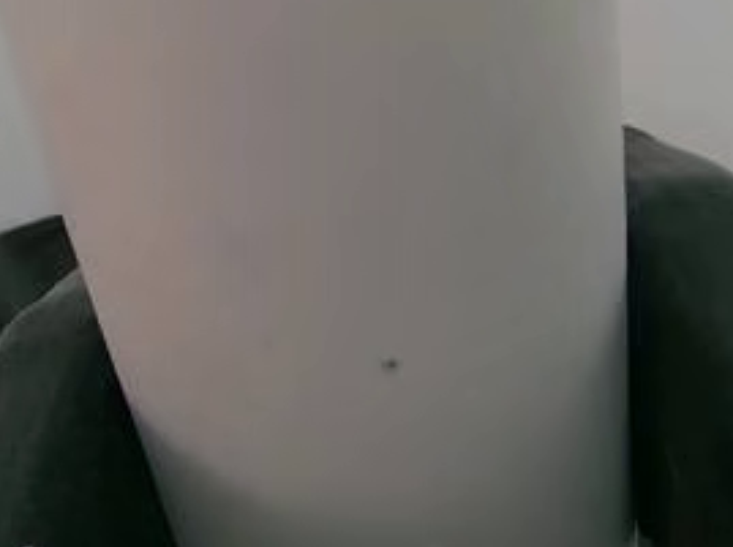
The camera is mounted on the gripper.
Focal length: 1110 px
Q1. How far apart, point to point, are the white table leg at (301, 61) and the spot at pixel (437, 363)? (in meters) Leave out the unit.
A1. 0.019

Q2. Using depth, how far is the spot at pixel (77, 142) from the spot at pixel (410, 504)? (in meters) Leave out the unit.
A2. 0.029

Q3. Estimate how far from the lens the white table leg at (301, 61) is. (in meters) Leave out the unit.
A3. 0.056

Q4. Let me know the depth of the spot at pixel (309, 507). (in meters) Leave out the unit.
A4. 0.068

